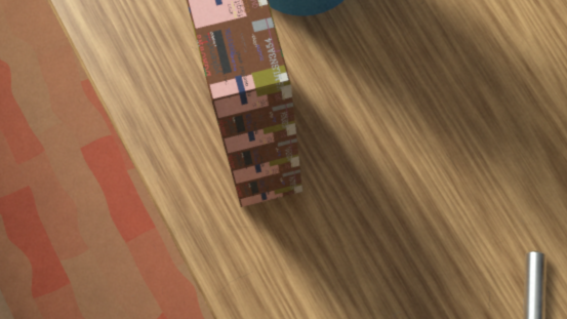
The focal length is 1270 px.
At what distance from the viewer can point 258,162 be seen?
2.332 feet

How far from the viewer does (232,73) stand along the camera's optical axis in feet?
2.016

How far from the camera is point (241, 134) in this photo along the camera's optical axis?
66.3 cm

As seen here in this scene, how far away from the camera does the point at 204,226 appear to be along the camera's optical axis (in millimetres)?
777

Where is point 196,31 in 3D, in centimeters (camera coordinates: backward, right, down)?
(-62.2, -4.2, -6.3)

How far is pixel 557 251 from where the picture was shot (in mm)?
762

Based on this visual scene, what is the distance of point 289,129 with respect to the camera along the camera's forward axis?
0.674 m

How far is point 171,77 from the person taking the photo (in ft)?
2.657

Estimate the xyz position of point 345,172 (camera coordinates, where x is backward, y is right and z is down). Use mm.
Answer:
(-784, 38, 8)

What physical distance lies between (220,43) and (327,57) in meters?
0.198

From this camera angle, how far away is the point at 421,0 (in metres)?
0.819

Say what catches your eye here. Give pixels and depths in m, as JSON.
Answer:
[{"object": "box", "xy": [241, 61], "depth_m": 0.616}]
